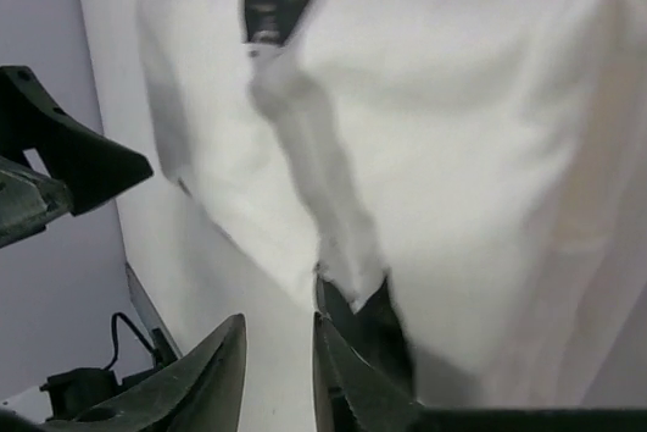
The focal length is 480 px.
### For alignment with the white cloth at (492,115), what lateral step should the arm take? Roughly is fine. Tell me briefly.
Around 39 millimeters right.

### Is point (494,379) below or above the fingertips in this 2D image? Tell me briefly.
Point (494,379) appears below the fingertips in the 2D image.

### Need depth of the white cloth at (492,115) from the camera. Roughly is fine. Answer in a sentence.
It's roughly 80 millimeters from the lens.

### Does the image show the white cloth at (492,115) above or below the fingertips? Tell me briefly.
The white cloth at (492,115) appears above the fingertips in the image.

